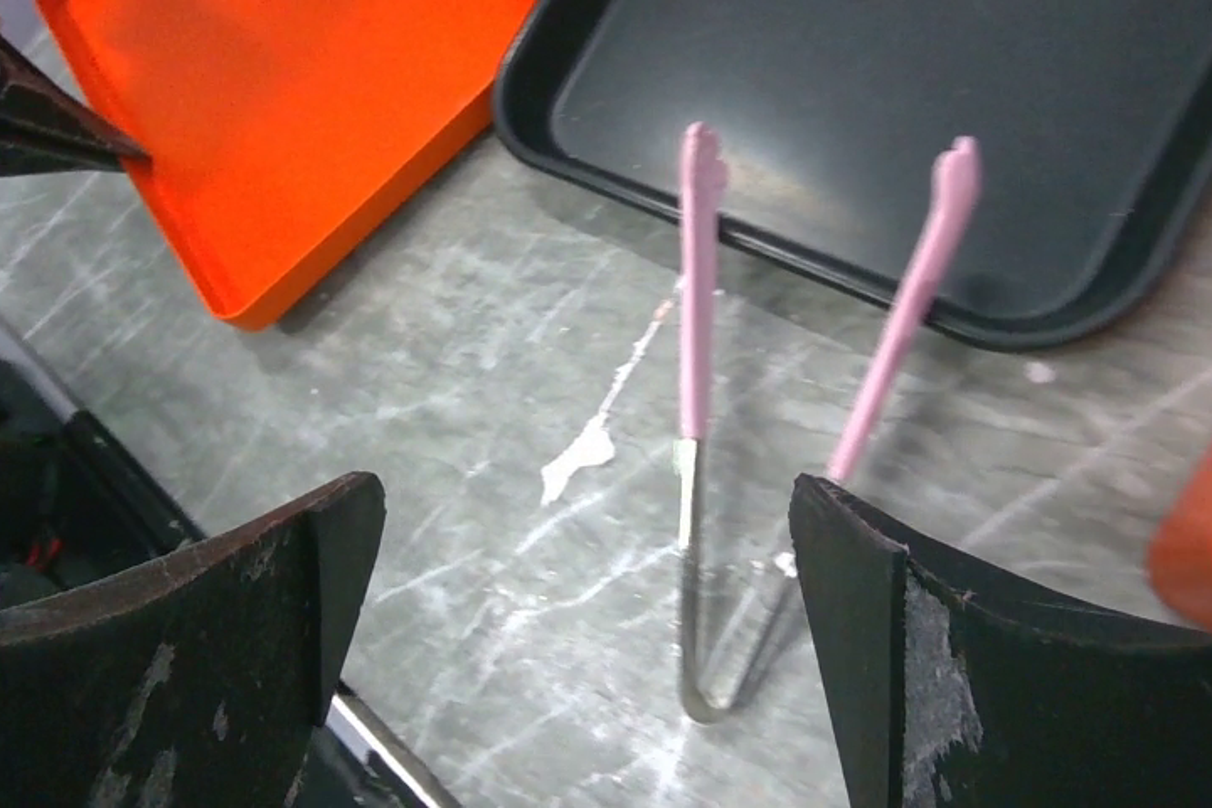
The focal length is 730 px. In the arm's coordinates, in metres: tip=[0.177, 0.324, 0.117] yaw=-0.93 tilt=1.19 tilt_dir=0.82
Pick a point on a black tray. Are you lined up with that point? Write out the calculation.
Black tray: pixel (1098, 88)
Spot straight below the gripper: (722, 538)
Error right in the image ≈ 0.128 m
Error up in the image ≈ 0.137 m
Image right, in the arm's axes = (cos(yaw), sin(yaw)) = (cos(-0.93), sin(-0.93)) = (0.598, -0.802)
Image up, in the arm's axes = (-sin(yaw), cos(yaw)) = (0.802, 0.598)
Move = error right × image right + error up × image up = 0.128 × (0.598, -0.802) + 0.137 × (0.802, 0.598) = (0.186, -0.021) m
New position = tip + move = (0.177, 0.324) + (0.186, -0.021) = (0.363, 0.303) m
Distance to move = √(0.186² + (-0.021)²) = 0.187 m
Lined up (within 0.02 m)? 0.187 ≥ 0.02, so no
